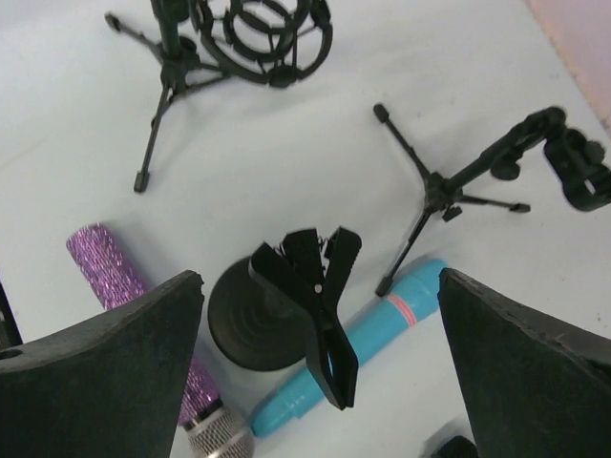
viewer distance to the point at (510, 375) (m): 0.091
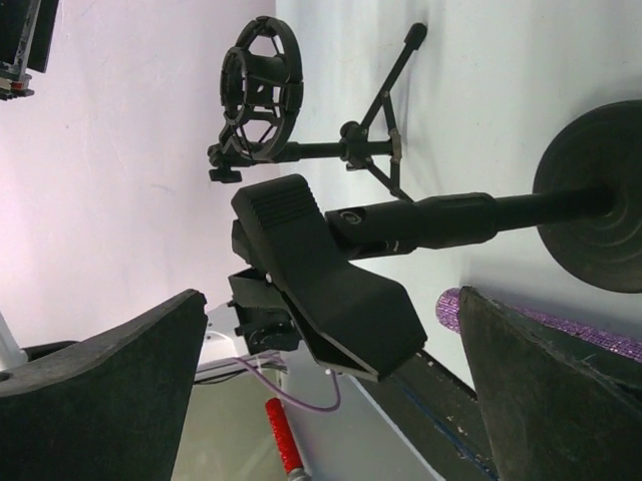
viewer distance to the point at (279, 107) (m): 0.292
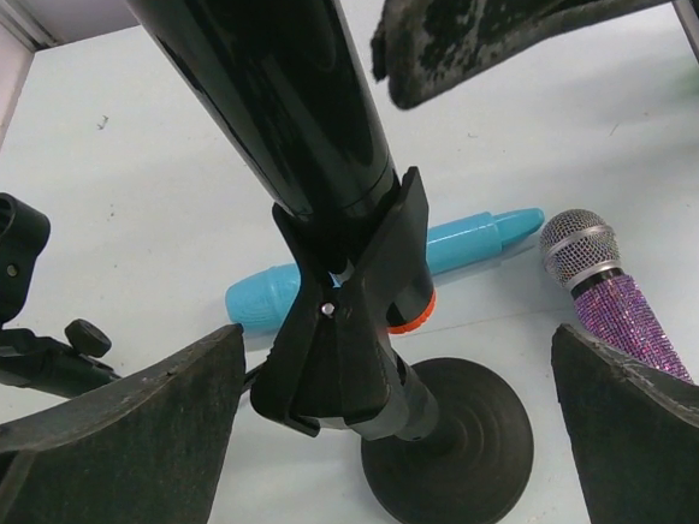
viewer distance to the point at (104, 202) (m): 0.526
